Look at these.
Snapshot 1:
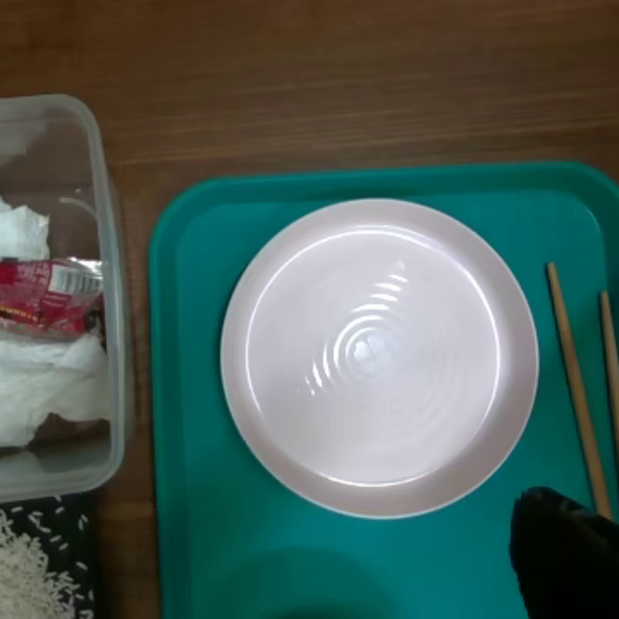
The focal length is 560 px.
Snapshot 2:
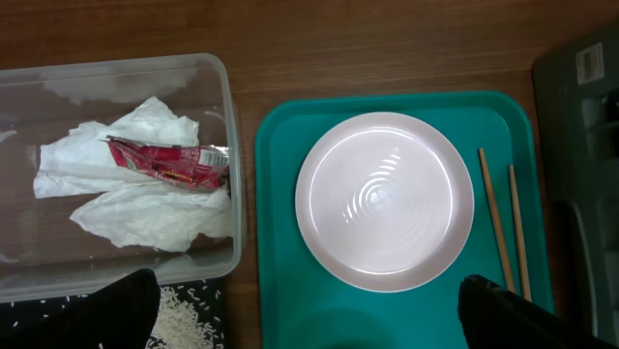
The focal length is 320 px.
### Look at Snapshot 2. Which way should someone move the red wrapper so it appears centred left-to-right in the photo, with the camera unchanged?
right

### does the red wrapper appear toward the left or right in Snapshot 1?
left

